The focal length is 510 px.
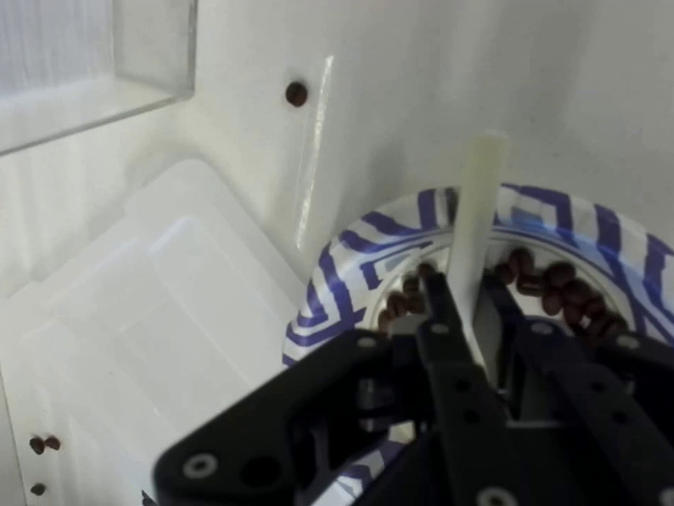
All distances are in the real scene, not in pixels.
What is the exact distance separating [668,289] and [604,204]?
1.64 inches

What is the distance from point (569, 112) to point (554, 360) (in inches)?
3.63

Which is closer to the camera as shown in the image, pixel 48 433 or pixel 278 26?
pixel 278 26

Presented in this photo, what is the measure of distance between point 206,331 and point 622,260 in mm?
186

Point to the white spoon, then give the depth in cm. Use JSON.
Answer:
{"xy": [480, 190], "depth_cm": 14.8}

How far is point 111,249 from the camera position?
25.1 centimetres

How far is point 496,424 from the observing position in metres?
0.09

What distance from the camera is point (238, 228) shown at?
22.2 cm

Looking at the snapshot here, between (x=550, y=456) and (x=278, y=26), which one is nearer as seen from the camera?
(x=550, y=456)

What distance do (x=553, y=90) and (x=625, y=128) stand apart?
2.6cm

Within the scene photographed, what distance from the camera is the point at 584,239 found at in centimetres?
14.6

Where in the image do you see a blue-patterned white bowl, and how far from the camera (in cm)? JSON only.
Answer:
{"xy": [333, 281], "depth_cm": 17.5}

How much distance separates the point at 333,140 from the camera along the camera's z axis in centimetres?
19.3

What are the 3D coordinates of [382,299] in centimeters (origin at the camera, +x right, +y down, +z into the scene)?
(1.6, 1.6, 18.2)

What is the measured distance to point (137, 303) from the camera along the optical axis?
0.853 feet

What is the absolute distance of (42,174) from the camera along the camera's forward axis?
24.5 cm

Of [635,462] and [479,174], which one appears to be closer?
[635,462]

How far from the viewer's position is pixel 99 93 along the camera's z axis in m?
0.20

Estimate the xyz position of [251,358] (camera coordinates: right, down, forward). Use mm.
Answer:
(-41, 51, 251)
